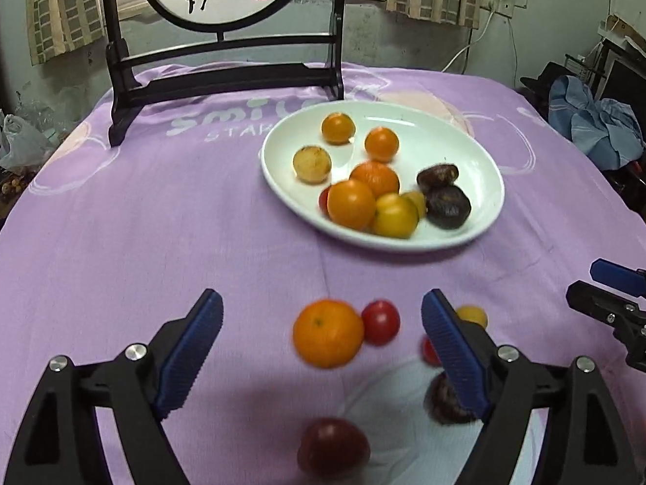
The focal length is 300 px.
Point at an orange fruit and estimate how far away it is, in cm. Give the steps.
Location: (327, 336)
Endpoints: (292, 334), (364, 334)
Size in pixels = 364 - 292 = 72 px
Physical size ≈ 4.2 cm
Depth = focal length × physical size / size in pixels = 300 × 4.2 / 72 = 17.5 cm
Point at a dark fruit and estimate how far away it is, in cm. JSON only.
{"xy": [333, 449], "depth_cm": 11.3}
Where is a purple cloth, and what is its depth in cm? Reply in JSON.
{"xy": [113, 242], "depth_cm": 22.9}
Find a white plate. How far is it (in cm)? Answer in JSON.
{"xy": [431, 140], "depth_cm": 36.1}
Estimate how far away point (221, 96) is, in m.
0.44
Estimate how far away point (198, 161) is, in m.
0.32
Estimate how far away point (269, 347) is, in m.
0.18
